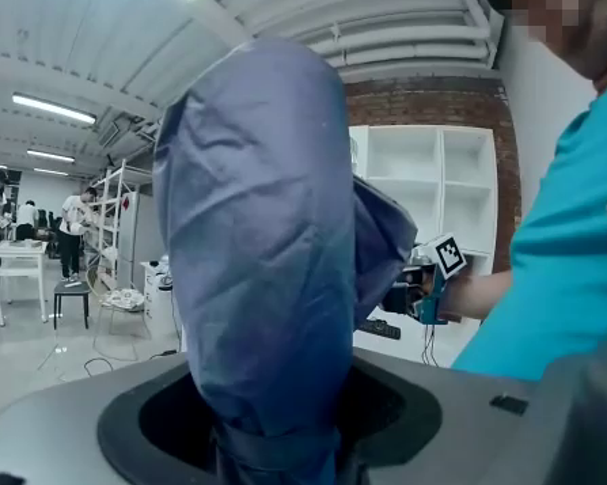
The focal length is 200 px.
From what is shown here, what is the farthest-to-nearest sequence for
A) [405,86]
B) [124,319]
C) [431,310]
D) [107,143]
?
[107,143], [124,319], [405,86], [431,310]

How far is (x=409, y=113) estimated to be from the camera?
1322 millimetres

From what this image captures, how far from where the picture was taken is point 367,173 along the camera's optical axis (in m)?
1.149

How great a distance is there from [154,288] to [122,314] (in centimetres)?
80.3

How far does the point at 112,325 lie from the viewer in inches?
60.16

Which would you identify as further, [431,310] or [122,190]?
[122,190]

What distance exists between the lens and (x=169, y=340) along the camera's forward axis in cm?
163.3

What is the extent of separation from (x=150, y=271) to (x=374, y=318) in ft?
6.459

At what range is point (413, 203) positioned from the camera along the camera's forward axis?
1239 mm

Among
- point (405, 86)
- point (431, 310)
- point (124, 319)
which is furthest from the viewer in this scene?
point (124, 319)

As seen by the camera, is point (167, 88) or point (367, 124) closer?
point (367, 124)

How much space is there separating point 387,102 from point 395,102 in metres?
0.062

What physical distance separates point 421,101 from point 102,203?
14.255ft

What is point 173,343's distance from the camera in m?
1.624

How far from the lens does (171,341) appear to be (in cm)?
163.5

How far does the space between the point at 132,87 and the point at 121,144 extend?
5.009 feet

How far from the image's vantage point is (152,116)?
7.391 ft

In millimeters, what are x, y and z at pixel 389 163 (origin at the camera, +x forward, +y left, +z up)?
(1300, -573, 518)

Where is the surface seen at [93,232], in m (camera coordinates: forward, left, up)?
(2.633, 3.849, 0.220)

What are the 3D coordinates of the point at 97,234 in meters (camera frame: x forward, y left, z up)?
(2.562, 3.614, 0.184)

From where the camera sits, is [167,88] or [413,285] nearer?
[413,285]

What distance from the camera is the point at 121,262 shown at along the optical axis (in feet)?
6.579

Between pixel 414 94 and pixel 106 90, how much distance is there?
340.6cm
